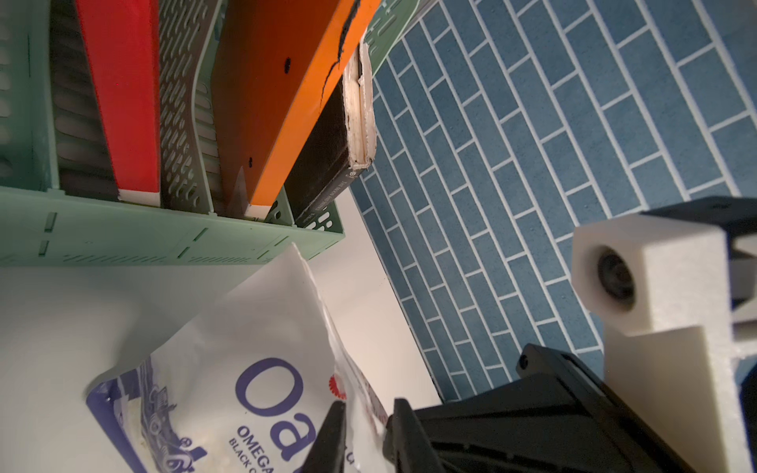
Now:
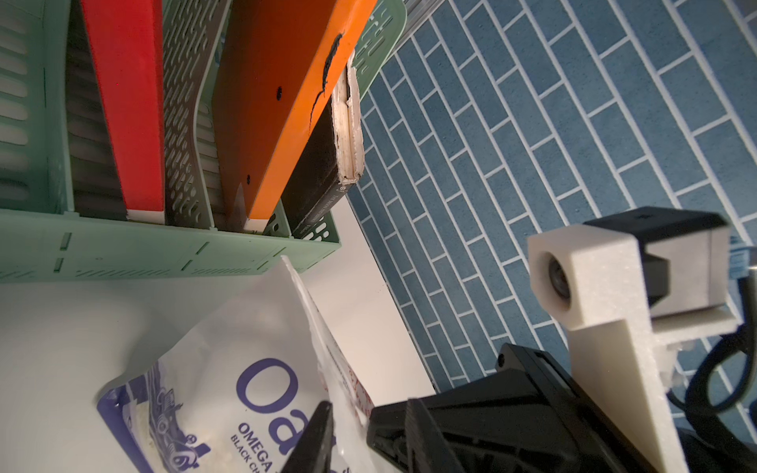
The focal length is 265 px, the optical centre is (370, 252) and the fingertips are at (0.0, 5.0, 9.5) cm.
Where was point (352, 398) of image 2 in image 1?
[368, 404]
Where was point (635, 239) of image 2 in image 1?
[722, 231]
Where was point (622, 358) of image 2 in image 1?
[689, 369]
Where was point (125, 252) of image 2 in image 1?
[117, 236]
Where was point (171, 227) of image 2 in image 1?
[167, 210]
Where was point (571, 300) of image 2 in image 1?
[634, 301]
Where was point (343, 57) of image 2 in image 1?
[362, 22]
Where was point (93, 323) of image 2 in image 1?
[82, 313]
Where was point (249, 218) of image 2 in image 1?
[251, 204]
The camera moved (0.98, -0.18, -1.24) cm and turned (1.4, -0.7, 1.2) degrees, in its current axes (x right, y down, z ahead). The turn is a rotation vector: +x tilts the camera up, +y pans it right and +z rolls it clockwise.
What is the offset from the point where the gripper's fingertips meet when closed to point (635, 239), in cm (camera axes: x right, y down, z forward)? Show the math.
In image 1: (722, 231)
Lens distortion: small
Without the rotation = (722, 231) rotated by (-1.4, 0.7, -1.2) degrees = (730, 230)
Parallax in x = 730 − 635 = 95 px
Pixels from centre = 730 − 370 = 360 px
Depth = (focal length × move right − pixels from centre × move ahead) ÷ parallax = (265 × 0.98 − 360 × (-1.24)) ÷ 95 = (259.7 − (-446.4)) ÷ 95 = 706.1 ÷ 95 = 7.4 cm
Right of the camera = (x − centre x) × depth ÷ focal length = (635 − 370) × 7.4 ÷ 265 = 7.4 cm
Down from the camera = (y − centre y) × depth ÷ focal length = (239 − 252) × 7.4 ÷ 265 = -0.4 cm
Offset = (right, down, depth) − fingertips = (7.4, -0.4, 7.4) − (0.0, 5.0, 9.5) = (7.4, -5.4, -2.1) cm
Would closing now pinch that exact spot? no
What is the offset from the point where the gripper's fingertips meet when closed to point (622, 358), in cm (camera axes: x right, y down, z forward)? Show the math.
In image 1: (689, 369)
Lens distortion: small
Without the rotation = (689, 369) rotated by (-1.4, 0.7, -1.2) degrees = (703, 372)
Parallax in x = 703 − 622 = 81 px
Pixels from centre = 703 − 370 = 333 px
Depth = (focal length × move right − pixels from centre × move ahead) ÷ parallax = (265 × 0.98 − 333 × (-1.24)) ÷ 81 = (259.7 − (-412.92)) ÷ 81 = 672.62 ÷ 81 = 8.3 cm
Right of the camera ≈ 8.0 cm
Down from the camera ≈ 3.1 cm
Offset = (right, down, depth) − fingertips = (8.0, 3.1, 8.3) − (0.0, 5.0, 9.5) = (8.0, -1.9, -1.2) cm
Would closing now pinch that exact spot? no
